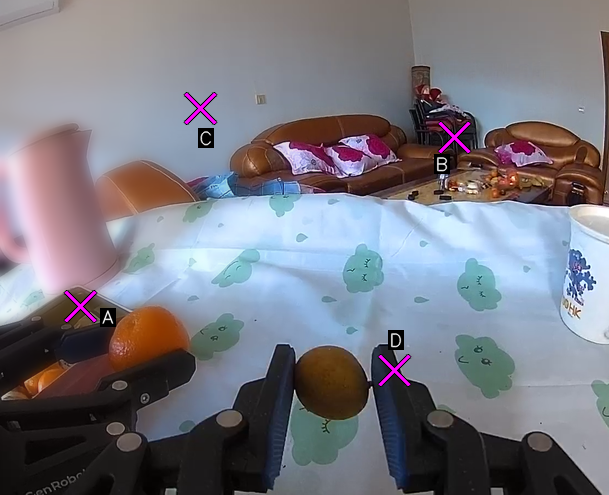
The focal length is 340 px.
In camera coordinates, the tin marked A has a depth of 31.0 cm.
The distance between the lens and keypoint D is 9.6 cm.
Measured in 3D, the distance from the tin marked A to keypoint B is 393.7 cm.
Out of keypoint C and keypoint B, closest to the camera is keypoint C.
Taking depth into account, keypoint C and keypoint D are 279.5 cm apart.
